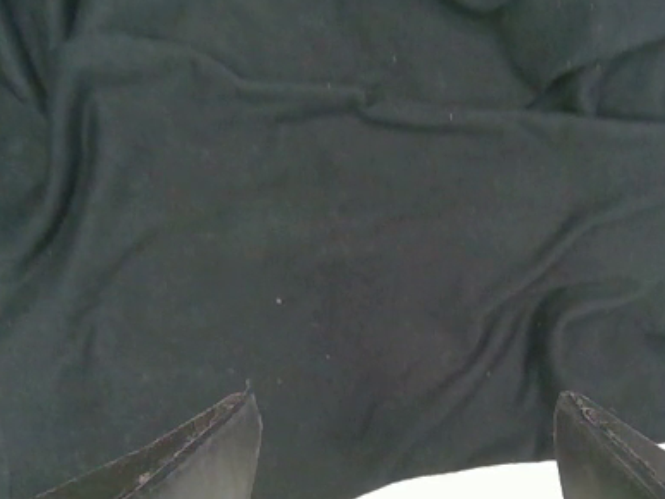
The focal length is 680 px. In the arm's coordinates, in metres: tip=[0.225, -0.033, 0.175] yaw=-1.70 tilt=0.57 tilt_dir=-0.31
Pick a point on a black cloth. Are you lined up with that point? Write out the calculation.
Black cloth: pixel (373, 162)
Spot straight below the gripper: (369, 259)
Error right in the image ≈ 0.003 m
Error up in the image ≈ 0.041 m
Image right, in the arm's axes = (cos(yaw), sin(yaw)) = (cos(-1.70), sin(-1.70)) = (-0.129, -0.992)
Image up, in the arm's axes = (-sin(yaw), cos(yaw)) = (0.992, -0.129)
Move = error right × image right + error up × image up = 0.003 × (-0.129, -0.992) + 0.041 × (0.992, -0.129) = (0.040, -0.008) m
Target = tip + move = (0.225, -0.033) + (0.040, -0.008) = (0.265, -0.041) m
Length of the move = √(0.040² + (-0.008)²) = 0.041 m
Lined up (within 0.02 m)? 0.041 ≥ 0.02, so no
